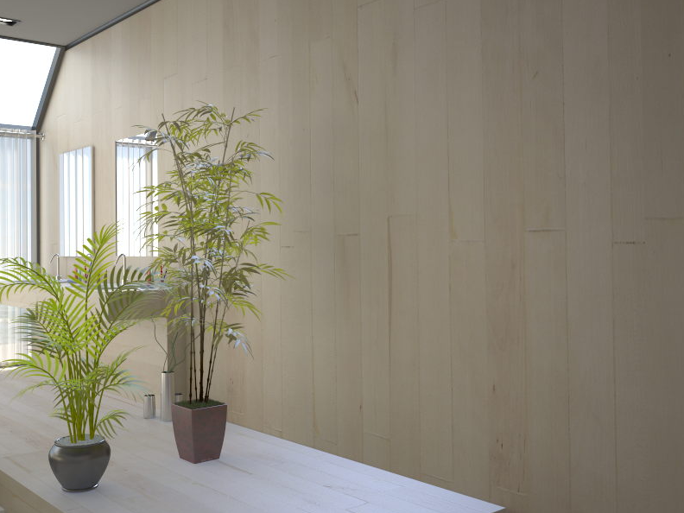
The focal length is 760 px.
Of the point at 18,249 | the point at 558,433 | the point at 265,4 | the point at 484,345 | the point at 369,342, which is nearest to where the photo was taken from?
the point at 558,433

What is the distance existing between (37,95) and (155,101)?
12230 millimetres

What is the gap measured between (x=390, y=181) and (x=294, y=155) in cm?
73

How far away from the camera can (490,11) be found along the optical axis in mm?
3073

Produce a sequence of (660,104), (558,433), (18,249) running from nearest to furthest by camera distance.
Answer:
(660,104), (558,433), (18,249)

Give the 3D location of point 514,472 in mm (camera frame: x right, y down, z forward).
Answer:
(668, 840, 3037)

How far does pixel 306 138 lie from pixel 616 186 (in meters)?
1.73

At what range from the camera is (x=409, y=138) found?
3.41 meters

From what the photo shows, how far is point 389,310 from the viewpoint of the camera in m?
3.53

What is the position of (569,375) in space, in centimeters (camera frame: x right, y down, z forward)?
(83, 43, 285)

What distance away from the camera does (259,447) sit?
395 centimetres

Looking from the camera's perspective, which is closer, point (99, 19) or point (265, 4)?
point (265, 4)

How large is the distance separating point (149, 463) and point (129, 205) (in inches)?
92.4

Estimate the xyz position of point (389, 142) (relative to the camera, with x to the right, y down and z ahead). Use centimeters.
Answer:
(21, -52, 351)

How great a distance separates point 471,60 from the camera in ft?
10.3

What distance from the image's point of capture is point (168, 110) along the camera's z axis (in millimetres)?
5023

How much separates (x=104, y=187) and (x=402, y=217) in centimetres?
316

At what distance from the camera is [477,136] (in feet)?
10.3

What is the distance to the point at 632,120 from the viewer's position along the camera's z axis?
2.65m

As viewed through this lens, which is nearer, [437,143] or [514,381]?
[514,381]

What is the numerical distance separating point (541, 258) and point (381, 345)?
95cm

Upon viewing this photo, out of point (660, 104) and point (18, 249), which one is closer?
point (660, 104)

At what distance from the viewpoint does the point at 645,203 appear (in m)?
2.62
